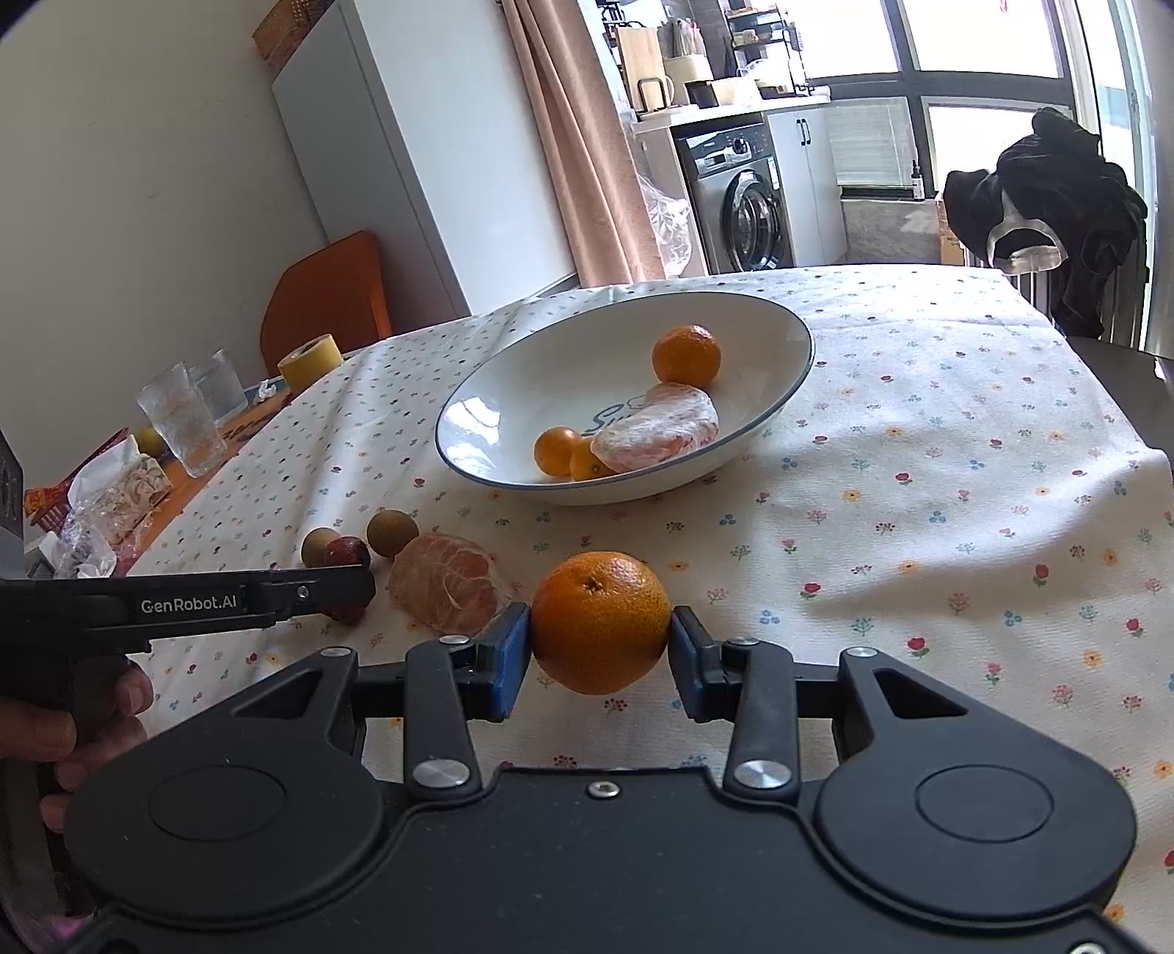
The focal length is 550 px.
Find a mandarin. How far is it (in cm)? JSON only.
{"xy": [601, 610], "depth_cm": 12.7}
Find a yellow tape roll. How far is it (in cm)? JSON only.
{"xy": [315, 359], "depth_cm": 58.9}
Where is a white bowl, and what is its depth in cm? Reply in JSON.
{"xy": [585, 369], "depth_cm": 35.9}
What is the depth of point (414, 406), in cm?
43.5
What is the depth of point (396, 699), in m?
0.086
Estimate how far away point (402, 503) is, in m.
0.315
